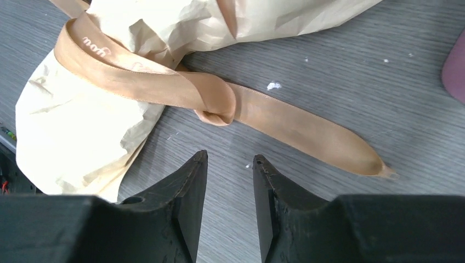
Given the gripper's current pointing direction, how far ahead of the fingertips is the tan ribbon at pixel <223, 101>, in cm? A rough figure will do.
4 centimeters
